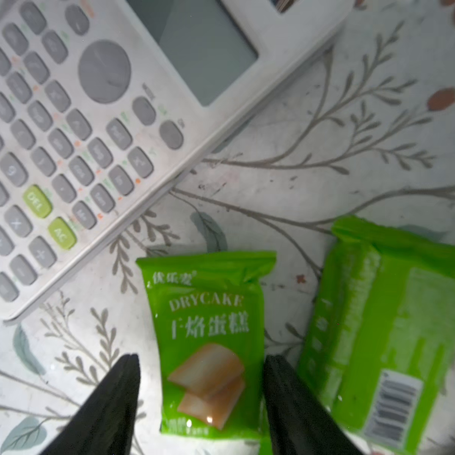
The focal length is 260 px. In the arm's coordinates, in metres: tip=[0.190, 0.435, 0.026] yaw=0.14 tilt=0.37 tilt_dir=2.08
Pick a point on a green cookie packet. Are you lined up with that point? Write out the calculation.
Green cookie packet: at (208, 334)
Spot straight below the gripper: (205, 368)
Gap right in the picture ≈ 0.001 m
Gap up in the picture ≈ 0.013 m
Picture right, in the arm's axes = (cos(yaw), sin(yaw)) = (cos(0.14), sin(0.14)) = (0.990, 0.140)
Picture up, in the arm's axes = (-sin(yaw), cos(yaw)) = (-0.140, 0.990)
Move = gap right * picture right + gap up * picture up = 0.001 * (0.990, 0.140) + 0.013 * (-0.140, 0.990) = (-0.001, 0.013) m
New position = tip + move = (0.190, 0.435) + (-0.001, 0.013) = (0.189, 0.448) m
Length of the move = sqrt((-0.001)^2 + 0.013^2) = 0.013 m
Lined up (within 0.02 m)? 0.013 < 0.02, so yes
